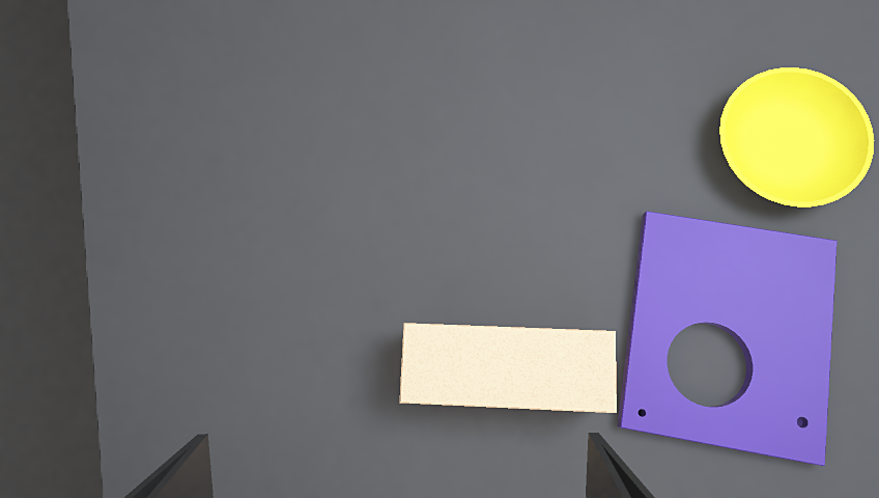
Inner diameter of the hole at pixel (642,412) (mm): 4
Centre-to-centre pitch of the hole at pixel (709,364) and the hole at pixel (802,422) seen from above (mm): 57
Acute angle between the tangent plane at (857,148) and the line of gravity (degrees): 38
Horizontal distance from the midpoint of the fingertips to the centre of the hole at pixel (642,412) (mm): 110
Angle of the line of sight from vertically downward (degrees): 12
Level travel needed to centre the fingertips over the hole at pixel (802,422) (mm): 196
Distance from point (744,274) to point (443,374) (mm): 187
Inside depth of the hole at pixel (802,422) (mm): 6
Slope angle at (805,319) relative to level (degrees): 0
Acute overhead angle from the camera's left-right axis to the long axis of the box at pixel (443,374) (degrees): 2
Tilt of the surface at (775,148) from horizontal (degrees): 0
